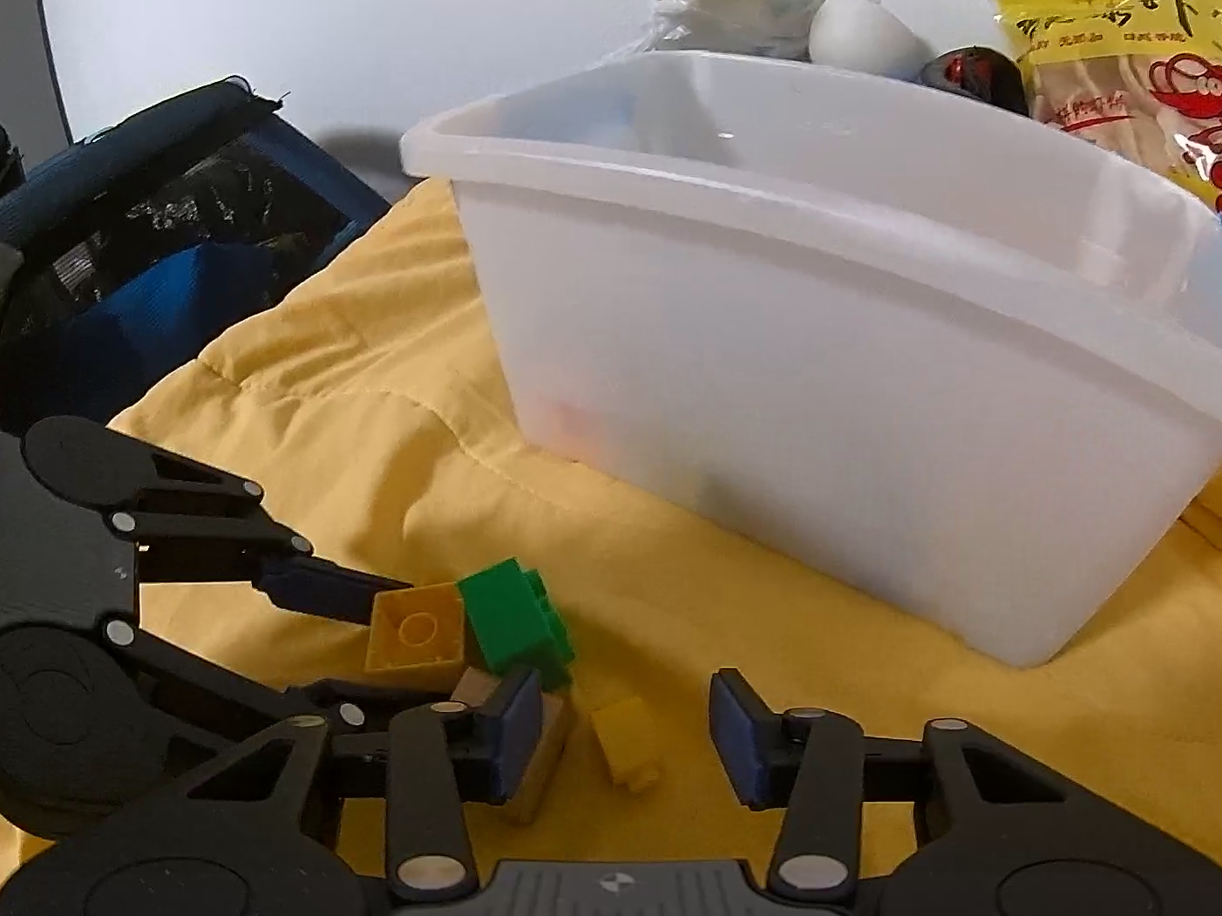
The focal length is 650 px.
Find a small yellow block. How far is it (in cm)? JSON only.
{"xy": [622, 726], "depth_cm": 17.1}
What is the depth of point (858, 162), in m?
0.25
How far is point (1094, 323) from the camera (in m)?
0.10
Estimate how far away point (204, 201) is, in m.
0.72
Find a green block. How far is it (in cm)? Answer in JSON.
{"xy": [515, 627], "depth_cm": 17.6}
